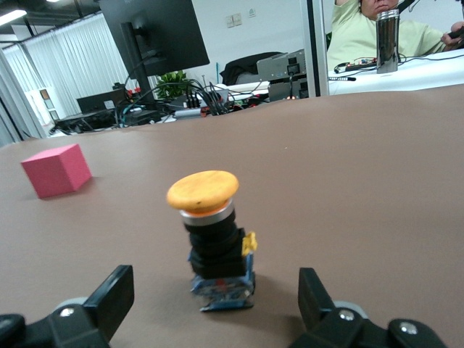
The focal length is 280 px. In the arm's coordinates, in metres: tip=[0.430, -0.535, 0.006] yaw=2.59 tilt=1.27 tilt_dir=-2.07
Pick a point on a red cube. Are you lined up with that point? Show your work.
Red cube: at (59, 170)
Spot straight below the gripper: (216, 283)
Gap right in the picture ≈ -0.240 m
Gap up in the picture ≈ 0.248 m
Picture right, in the arm's axes = (cos(yaw), sin(yaw)) = (cos(2.59), sin(2.59)) = (-0.852, 0.524)
Picture up, in the arm's axes = (-sin(yaw), cos(yaw)) = (-0.524, -0.852)
Move = gap right × picture right + gap up × picture up = -0.240 × (-0.852, 0.524) + 0.248 × (-0.524, -0.852) = (0.075, -0.337) m
Target = tip + move = (0.430, -0.535) + (0.075, -0.337) = (0.505, -0.872) m
Length of the move = √(0.075² + (-0.337)²) = 0.345 m
Lined up (within 0.02 m)? 0.345 ≥ 0.02, so no
